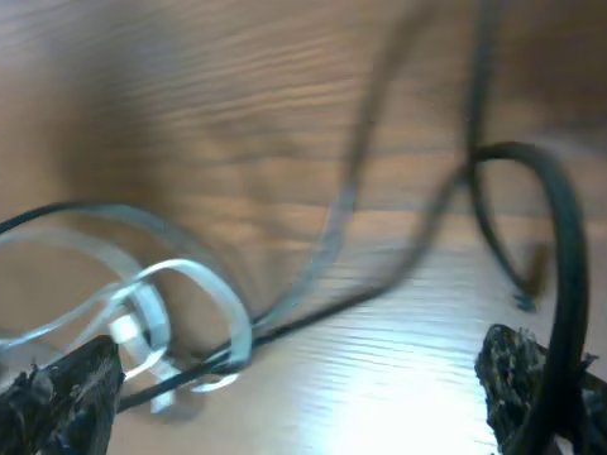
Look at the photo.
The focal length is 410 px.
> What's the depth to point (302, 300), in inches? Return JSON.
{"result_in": 9.0}
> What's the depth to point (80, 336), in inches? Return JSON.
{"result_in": 13.1}
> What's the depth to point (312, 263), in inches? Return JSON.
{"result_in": 8.8}
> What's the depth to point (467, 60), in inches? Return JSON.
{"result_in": 7.2}
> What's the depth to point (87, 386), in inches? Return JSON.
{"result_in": 3.2}
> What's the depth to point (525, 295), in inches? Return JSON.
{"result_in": 7.0}
